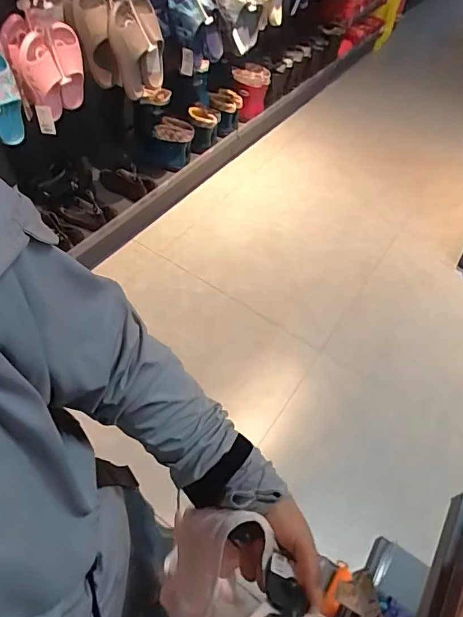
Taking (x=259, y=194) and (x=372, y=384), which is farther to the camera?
(x=259, y=194)

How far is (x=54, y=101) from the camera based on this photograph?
1329 millimetres

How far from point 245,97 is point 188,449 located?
2.286 meters

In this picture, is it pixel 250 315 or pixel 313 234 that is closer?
pixel 250 315

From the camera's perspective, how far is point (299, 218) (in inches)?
91.19

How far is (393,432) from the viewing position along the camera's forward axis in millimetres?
1701

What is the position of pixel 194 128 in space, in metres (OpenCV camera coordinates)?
(-0.178, -0.857, 2.078)

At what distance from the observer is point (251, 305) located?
1.885 metres

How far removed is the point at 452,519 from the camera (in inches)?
24.31

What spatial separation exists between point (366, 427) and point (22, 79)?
1.652 meters

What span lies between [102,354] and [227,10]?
6.281 feet

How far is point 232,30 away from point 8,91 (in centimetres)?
113.0

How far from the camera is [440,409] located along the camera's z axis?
70.70 inches

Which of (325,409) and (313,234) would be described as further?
(313,234)

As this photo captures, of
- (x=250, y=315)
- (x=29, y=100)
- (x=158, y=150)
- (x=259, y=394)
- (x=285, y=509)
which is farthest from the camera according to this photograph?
(x=158, y=150)

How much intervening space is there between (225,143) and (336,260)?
2.706 feet

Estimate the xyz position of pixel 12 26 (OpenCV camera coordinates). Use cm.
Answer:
(-60.6, -78.2, 118.7)

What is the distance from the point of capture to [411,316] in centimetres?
201.4

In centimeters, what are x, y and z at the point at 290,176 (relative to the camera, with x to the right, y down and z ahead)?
(33.3, -74.5, 248.1)

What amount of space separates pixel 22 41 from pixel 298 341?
1384 mm

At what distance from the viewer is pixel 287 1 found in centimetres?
236.6

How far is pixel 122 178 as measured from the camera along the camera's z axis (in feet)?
6.621

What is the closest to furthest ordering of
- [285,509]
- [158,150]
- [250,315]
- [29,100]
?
1. [285,509]
2. [29,100]
3. [250,315]
4. [158,150]
